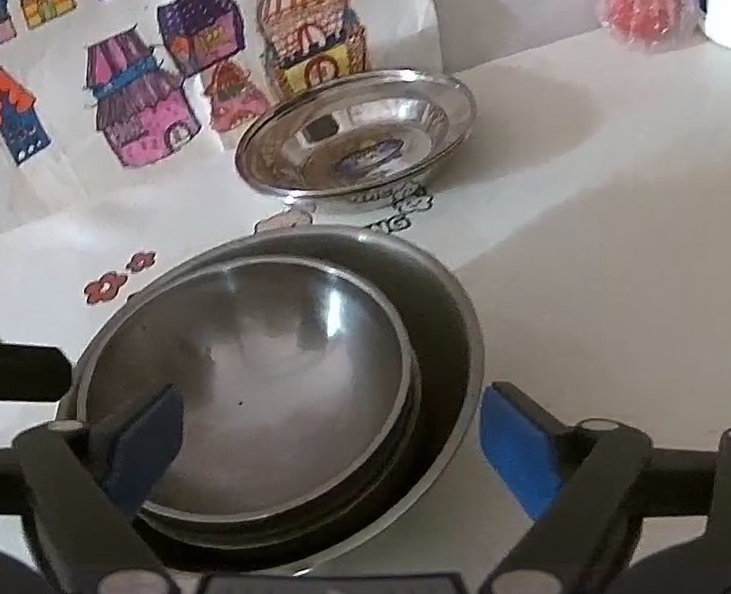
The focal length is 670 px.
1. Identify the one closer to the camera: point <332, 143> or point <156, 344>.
point <156, 344>
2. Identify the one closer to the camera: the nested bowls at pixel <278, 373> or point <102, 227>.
nested bowls at pixel <278, 373>
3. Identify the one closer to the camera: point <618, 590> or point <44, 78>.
point <618, 590>
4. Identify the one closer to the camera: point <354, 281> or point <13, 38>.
point <354, 281>
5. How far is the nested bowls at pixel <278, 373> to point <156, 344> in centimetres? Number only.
5.1
